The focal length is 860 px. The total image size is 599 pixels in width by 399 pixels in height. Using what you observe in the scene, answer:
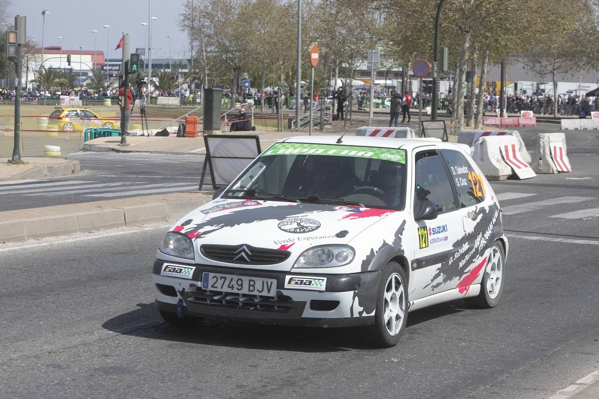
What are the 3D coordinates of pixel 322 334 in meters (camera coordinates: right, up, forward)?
(0.17, -0.96, 6.16)

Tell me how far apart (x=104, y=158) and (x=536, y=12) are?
22102mm

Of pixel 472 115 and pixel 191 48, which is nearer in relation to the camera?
pixel 472 115

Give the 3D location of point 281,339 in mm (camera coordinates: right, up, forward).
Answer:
(-128, -973, 5961)

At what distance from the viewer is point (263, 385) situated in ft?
16.0

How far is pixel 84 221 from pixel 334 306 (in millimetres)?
6279

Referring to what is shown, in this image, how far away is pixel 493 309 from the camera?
7.32 meters

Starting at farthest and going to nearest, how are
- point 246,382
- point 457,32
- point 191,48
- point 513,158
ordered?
1. point 191,48
2. point 457,32
3. point 513,158
4. point 246,382

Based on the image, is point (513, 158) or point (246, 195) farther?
point (513, 158)

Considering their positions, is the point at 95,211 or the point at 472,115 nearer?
the point at 95,211

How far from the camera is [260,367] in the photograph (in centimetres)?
523

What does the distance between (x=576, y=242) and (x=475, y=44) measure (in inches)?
1273

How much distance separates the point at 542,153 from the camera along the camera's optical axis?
22.2m

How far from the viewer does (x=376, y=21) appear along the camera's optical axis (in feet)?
175

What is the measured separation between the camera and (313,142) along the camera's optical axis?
686cm

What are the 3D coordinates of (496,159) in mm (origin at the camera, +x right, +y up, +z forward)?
(4635, 935, 20266)

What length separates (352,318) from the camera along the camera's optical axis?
546 cm

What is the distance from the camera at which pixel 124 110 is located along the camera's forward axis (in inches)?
1171

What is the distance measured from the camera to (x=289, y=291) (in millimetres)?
5363

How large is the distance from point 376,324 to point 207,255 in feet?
3.90

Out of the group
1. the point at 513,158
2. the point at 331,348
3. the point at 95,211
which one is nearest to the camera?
the point at 331,348

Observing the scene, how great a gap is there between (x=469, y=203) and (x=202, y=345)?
8.53 ft

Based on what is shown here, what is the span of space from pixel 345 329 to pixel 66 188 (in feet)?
39.4
